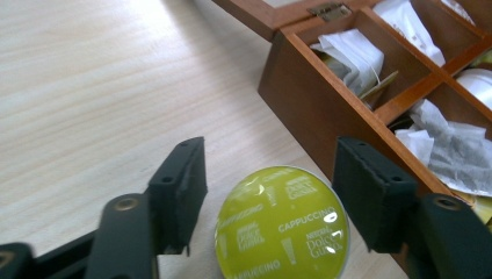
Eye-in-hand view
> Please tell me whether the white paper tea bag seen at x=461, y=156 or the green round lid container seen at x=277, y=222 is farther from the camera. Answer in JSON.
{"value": "white paper tea bag"}
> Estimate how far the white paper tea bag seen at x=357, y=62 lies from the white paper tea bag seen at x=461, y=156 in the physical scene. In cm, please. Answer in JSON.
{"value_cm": 6.5}
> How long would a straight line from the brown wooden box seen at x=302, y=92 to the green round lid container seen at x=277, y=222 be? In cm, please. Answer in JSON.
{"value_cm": 7.2}
